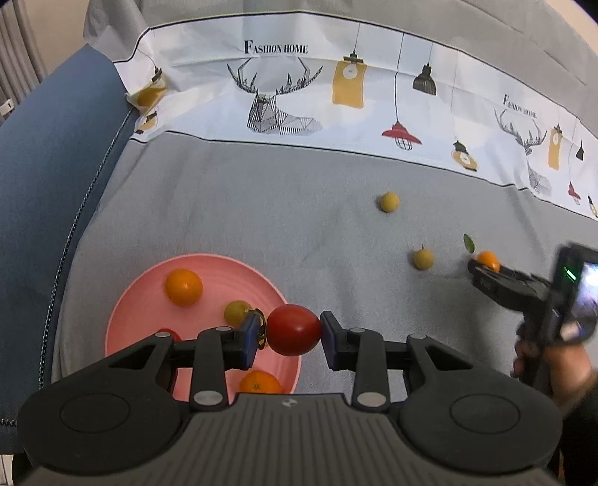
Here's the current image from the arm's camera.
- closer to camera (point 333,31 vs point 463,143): point 333,31
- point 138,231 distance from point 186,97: 30.7 centimetres
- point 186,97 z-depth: 45.2 centimetres
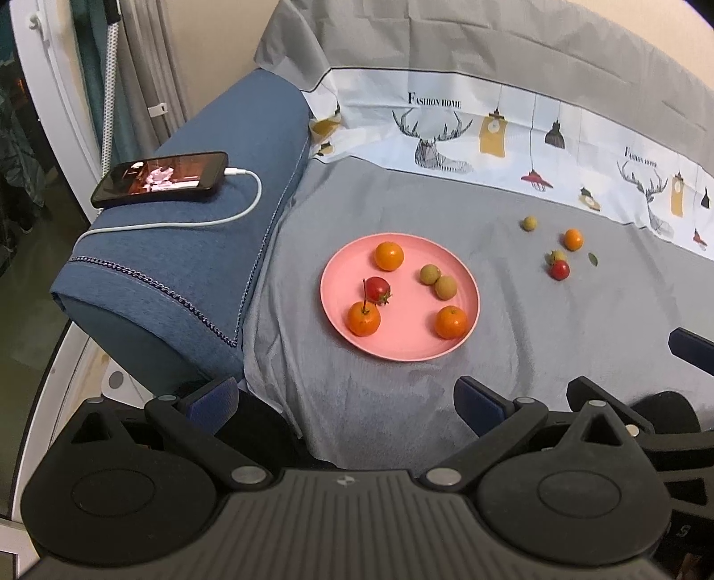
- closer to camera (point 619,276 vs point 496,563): point 496,563
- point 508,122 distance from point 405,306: 56.1 centimetres
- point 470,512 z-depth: 4.8 centimetres
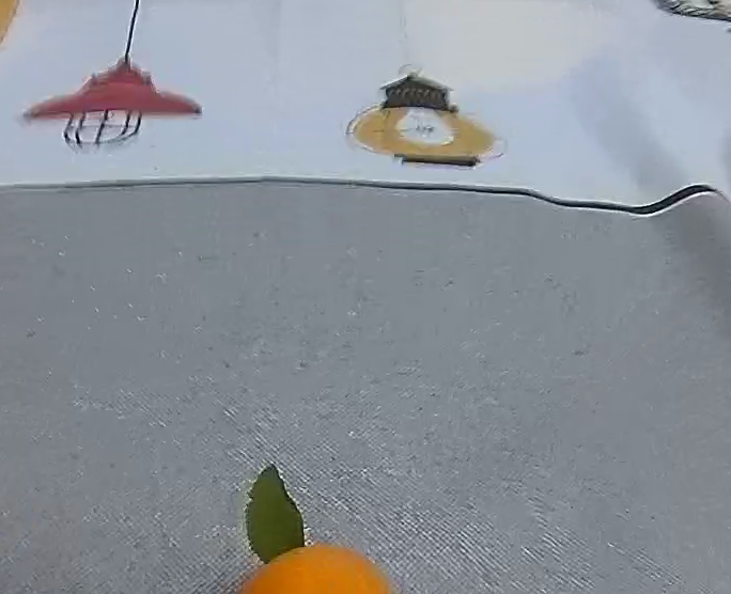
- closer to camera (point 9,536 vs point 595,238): point 9,536
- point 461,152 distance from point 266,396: 15.8 centimetres
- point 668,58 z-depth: 39.8 centimetres
